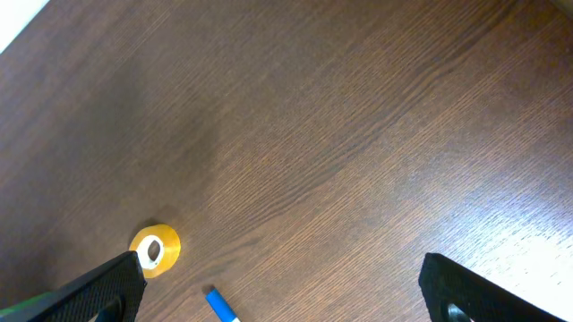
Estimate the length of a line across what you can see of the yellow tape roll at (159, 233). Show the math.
True size ~ 5.1 cm
Edge pixels: (146, 228), (168, 268)
Size in the image = sqrt((168 - 146)**2 + (268 - 228)**2) = 46 px
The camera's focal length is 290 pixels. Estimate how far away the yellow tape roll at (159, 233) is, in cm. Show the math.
Depth = focal length * true size / size in the image = 290 * 5.1 / 46 = 32.2 cm
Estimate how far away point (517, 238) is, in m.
0.272
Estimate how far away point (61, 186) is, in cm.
36.8
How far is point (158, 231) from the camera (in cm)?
32.2
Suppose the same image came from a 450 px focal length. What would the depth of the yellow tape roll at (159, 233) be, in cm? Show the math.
Depth = focal length * true size / size in the image = 450 * 5.1 / 46 = 49.9 cm
